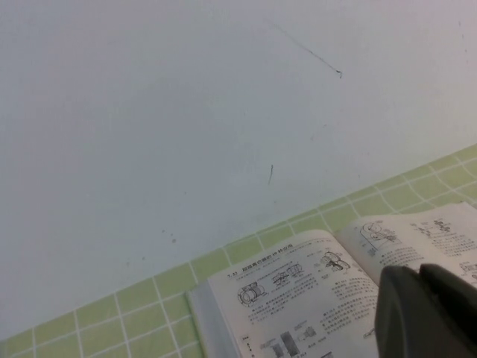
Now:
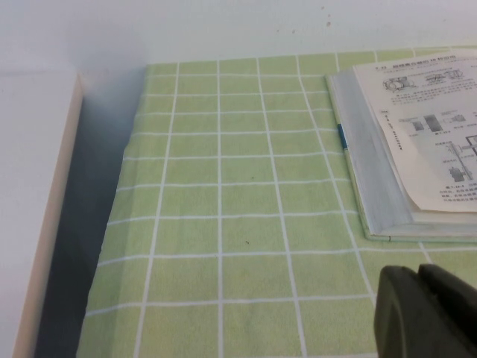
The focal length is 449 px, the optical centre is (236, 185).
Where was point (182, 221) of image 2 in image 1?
out of view
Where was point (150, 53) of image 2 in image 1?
[0, 330]
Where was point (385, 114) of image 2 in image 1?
[247, 341]
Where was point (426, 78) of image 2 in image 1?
[273, 280]
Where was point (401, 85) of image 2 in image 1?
[254, 294]
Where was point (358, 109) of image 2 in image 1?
[221, 340]
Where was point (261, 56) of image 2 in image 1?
[119, 288]
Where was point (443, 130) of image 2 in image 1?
[300, 353]
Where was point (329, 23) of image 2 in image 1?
[174, 240]
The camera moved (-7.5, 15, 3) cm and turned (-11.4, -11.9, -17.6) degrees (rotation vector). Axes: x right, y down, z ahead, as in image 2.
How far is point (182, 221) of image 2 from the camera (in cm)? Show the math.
Same point in image 1: out of view, so can't triangulate
Depth ≈ 35.3 cm
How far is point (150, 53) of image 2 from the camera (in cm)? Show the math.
Same point in image 1: (0, 330)
Lens distortion: small
Corrected for the turn = (0, 330) rotated by (11.4, 11.9, 17.6) degrees = (97, 174)
Parallax in y = 174 − 53 = 121 px
Pixels from centre = 174 − 185 = -11 px
Depth = (focal length × move down − pixels from centre × move ahead) / parallax = (449 × 15 − (-11) × 3) / 121 = (6735 − (-33)) / 121 = 6768 / 121 = 55.9 cm
